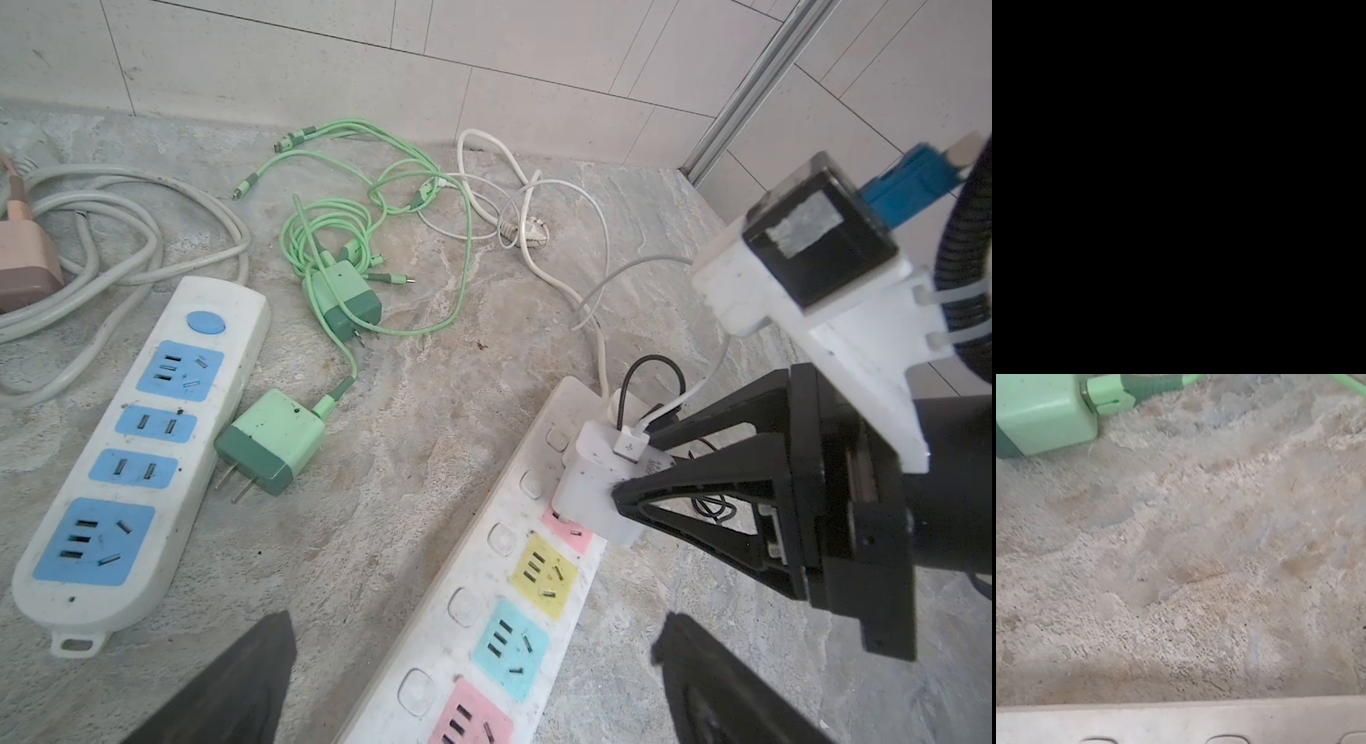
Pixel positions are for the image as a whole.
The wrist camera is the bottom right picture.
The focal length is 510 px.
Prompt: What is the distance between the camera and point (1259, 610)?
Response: 20.0 cm

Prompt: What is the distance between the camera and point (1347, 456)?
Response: 21.6 cm

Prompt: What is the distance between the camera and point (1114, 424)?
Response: 24.2 cm

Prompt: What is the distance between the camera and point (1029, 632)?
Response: 21.5 cm

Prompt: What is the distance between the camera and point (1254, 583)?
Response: 20.5 cm

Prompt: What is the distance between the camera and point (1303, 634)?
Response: 19.4 cm

